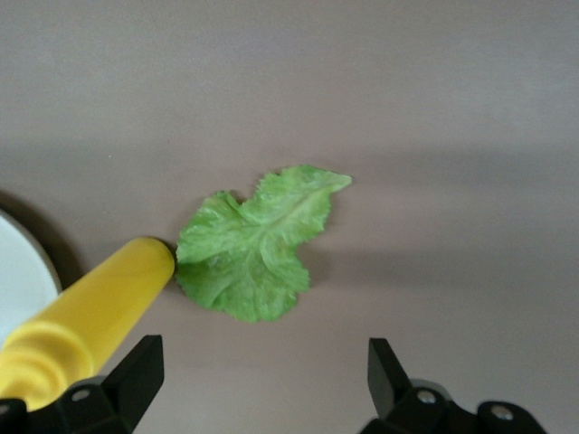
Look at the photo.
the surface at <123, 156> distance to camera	286 mm.
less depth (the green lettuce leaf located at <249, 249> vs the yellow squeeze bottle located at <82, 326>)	The yellow squeeze bottle.
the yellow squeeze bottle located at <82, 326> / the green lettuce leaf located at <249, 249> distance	132 mm.
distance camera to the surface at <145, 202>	297 mm.
